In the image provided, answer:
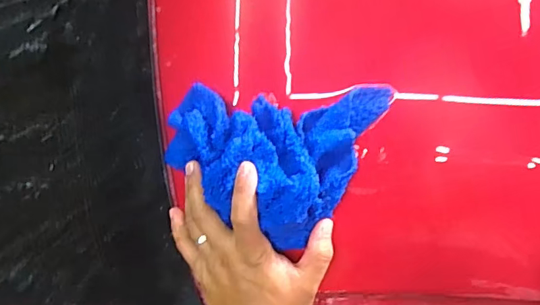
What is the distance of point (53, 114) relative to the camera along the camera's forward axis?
1.859 feet

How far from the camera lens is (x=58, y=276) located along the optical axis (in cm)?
58.9

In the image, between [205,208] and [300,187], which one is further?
[205,208]

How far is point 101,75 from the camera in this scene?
52.1cm

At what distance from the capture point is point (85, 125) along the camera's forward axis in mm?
536

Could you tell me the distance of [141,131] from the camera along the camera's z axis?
499 millimetres

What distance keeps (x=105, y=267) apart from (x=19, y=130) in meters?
0.22

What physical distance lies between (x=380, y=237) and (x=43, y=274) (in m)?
0.45

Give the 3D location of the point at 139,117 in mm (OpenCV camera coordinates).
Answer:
(-140, -37, 499)

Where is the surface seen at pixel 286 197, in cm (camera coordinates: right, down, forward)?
(1.4, 3.6, 37.8)

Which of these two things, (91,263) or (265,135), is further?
(91,263)

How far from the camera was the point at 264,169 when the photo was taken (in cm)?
40.5

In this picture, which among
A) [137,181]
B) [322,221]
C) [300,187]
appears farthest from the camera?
[137,181]

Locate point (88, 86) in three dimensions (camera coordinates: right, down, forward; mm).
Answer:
(-208, -75, 531)

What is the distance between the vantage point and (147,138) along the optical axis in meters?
0.50

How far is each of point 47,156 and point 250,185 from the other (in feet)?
1.04

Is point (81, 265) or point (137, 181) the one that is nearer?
point (137, 181)

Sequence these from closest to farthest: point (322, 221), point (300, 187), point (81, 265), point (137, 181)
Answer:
point (300, 187), point (322, 221), point (137, 181), point (81, 265)

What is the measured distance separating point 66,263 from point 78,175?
12.0 centimetres

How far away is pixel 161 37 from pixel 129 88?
65 mm

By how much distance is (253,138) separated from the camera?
0.41 meters

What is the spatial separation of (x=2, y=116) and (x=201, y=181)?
0.37m

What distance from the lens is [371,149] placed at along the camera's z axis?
38.13 inches
